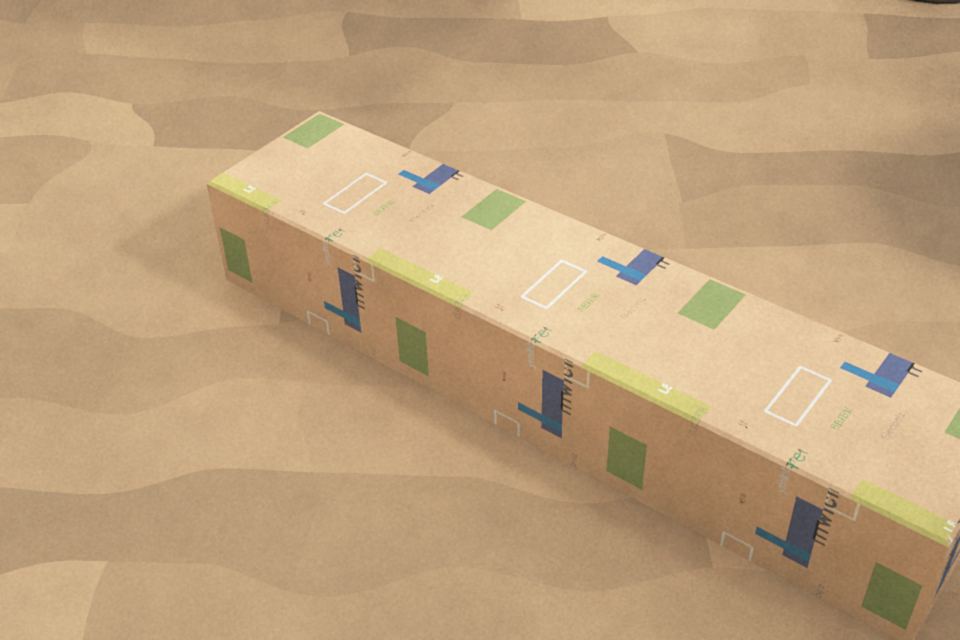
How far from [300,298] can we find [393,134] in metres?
0.095

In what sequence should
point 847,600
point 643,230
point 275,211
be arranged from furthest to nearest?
point 643,230 → point 275,211 → point 847,600

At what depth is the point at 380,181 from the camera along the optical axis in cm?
31.7

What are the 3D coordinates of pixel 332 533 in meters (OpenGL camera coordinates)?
(-0.034, -0.049, -0.274)

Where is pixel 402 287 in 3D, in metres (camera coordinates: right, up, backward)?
(-0.019, 0.008, -0.289)

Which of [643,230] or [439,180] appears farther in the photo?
[643,230]

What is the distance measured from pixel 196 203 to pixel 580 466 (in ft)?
0.515

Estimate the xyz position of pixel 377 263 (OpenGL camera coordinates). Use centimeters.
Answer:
(-2.5, 1.4, -29.1)

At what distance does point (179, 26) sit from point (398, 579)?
0.893ft

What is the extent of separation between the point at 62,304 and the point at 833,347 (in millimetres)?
207

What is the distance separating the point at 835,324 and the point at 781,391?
75 mm

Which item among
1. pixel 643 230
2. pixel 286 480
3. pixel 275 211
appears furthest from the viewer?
pixel 643 230

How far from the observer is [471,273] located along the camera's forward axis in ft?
0.943

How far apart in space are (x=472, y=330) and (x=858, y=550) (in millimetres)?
98

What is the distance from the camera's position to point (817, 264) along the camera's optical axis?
13.47 inches

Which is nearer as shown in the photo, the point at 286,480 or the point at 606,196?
the point at 286,480

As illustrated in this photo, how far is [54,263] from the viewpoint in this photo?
349mm

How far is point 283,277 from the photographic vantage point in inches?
12.64

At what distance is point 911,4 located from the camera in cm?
45.7

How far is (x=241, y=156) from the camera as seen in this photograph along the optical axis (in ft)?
1.276

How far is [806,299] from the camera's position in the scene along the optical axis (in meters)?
0.331

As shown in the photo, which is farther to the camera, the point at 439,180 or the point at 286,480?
the point at 439,180

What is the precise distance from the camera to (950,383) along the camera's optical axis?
25.7 centimetres
